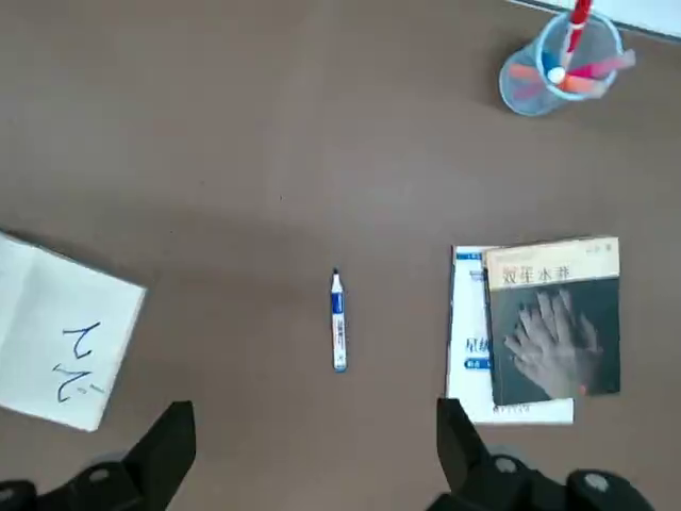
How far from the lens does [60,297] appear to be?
52.3 centimetres

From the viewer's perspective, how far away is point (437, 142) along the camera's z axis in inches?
20.66

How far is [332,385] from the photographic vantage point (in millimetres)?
554

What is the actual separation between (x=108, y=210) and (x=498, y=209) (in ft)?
1.651

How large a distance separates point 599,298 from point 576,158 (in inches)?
7.22

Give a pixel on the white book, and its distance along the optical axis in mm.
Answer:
(467, 351), 544 mm

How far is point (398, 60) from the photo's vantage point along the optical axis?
0.513 metres

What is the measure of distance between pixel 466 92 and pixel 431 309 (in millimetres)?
282

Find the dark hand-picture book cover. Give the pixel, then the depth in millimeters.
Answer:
(553, 323), 525 millimeters

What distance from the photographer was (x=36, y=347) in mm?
528

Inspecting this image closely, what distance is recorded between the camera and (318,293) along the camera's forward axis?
54.1 centimetres

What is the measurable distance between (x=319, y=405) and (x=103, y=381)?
0.287 metres

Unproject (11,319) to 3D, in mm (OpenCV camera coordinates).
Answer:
(-423, 80, 523)

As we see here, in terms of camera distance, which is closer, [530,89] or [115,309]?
[530,89]

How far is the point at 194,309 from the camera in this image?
0.539 metres

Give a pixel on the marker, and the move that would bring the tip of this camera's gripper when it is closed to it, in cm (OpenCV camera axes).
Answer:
(337, 320), offset (0.3, 2.8, 38.1)

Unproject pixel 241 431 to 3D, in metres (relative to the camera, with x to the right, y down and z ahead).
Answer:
(-0.137, 0.237, 0.558)

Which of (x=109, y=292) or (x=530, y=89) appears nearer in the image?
(x=530, y=89)

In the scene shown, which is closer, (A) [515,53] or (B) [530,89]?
(B) [530,89]

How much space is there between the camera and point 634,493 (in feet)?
0.274
